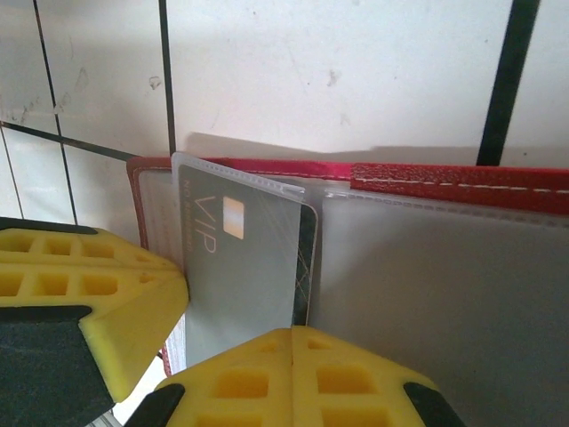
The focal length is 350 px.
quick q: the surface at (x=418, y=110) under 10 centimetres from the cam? Yep.
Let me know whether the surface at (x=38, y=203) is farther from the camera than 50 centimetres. Nope.
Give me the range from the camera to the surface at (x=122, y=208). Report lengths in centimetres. 16.2 centimetres.
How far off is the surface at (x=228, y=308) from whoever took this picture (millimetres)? 115 millimetres.
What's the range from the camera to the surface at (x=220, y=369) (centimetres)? 7.0 centimetres.
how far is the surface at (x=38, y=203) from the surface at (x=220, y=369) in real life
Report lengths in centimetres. 22.9 centimetres.
